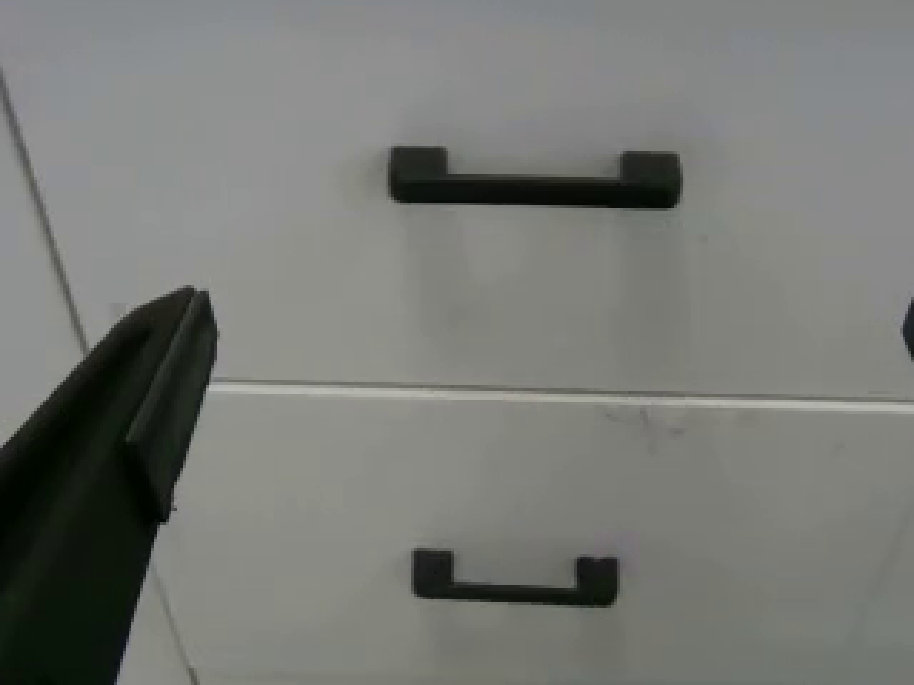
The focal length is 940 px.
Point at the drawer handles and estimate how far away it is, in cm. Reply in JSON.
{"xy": [538, 184], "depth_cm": 30.8}
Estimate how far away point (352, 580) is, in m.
0.46
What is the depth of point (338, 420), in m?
0.40
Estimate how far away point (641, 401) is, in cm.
39.2
